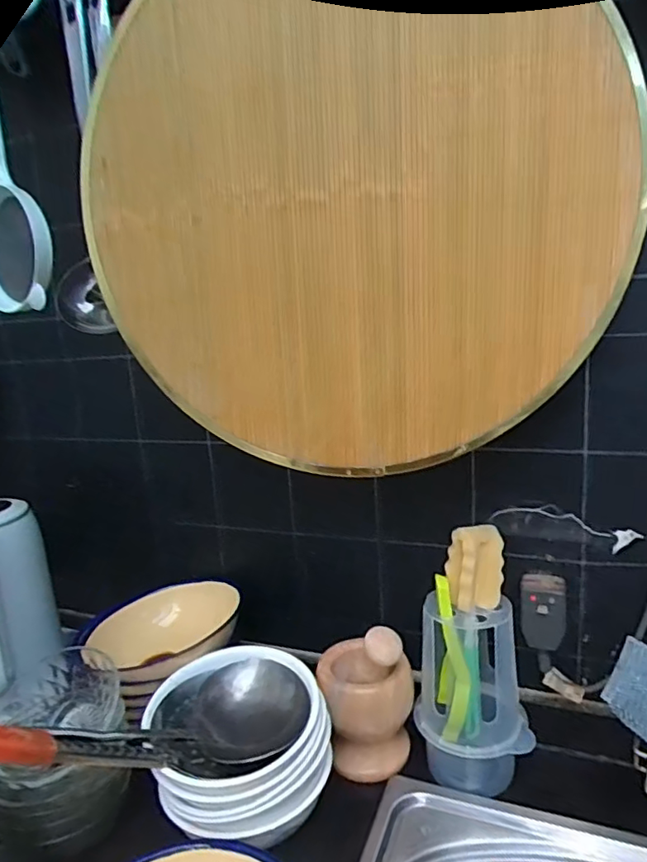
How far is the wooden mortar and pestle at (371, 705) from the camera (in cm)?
60.9
